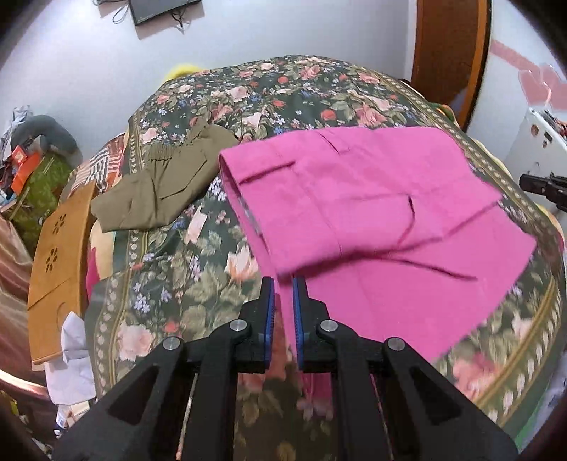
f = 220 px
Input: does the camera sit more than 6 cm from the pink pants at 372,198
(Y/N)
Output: Y
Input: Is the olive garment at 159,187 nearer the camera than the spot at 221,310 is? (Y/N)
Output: N
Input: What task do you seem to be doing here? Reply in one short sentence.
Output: I seem to be folding a pink garment on a bed.
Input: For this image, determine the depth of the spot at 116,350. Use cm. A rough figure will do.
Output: 17
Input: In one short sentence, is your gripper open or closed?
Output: My gripper is open.
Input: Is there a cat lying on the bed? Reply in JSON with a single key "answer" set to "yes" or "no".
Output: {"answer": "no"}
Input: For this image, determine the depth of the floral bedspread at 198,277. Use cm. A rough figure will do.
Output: 18
